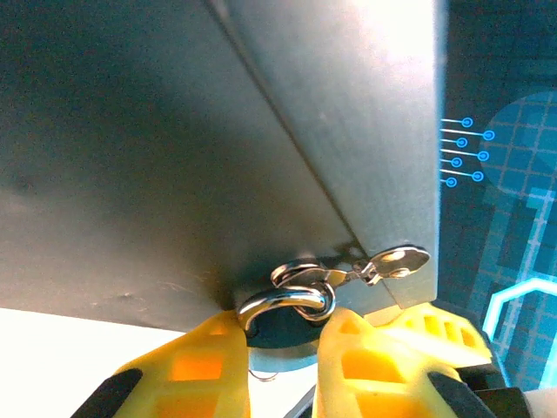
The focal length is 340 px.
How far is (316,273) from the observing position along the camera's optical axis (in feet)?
0.24

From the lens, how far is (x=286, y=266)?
0.230 feet

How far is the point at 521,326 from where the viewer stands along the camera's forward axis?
1.843 ft

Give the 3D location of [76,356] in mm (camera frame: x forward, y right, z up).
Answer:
(157, -95, -69)

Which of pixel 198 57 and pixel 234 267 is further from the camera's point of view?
pixel 234 267

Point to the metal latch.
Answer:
(397, 261)

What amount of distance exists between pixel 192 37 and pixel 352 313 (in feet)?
0.23

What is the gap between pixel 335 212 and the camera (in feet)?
0.18

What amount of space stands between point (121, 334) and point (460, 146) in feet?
2.07

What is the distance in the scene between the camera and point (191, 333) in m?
0.08

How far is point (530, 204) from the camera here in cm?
55.9

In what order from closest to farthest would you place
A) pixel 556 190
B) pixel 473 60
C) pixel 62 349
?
pixel 62 349, pixel 556 190, pixel 473 60

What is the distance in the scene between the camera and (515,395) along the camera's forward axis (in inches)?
6.27

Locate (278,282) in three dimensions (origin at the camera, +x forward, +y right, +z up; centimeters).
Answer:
(7.3, 0.0, -1.6)

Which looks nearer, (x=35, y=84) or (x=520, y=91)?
(x=35, y=84)

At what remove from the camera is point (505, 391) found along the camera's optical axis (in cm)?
16.2

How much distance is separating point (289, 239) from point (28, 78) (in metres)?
0.04

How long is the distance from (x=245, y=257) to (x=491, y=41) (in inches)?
28.38
